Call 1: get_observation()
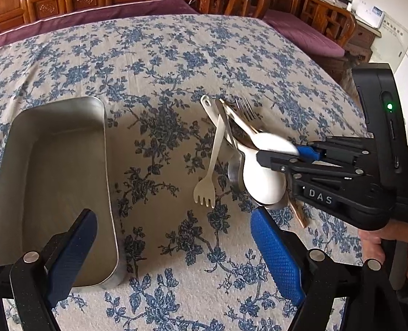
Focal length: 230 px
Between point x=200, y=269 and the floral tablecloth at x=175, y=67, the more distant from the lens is the floral tablecloth at x=175, y=67.
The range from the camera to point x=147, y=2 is 0.900 m.
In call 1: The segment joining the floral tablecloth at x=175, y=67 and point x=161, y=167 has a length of 0.219 m.
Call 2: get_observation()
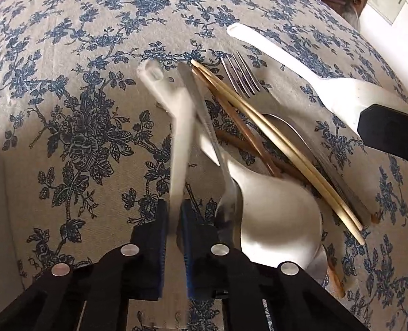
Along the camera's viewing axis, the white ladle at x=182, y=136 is 0.133 m out.
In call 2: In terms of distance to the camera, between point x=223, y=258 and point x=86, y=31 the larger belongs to point x=86, y=31.
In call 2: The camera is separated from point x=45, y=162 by 0.127 m.
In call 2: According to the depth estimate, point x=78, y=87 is 0.154 m from the camera.
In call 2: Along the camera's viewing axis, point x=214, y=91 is 0.166 m out.
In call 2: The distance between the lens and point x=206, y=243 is 0.086 m.
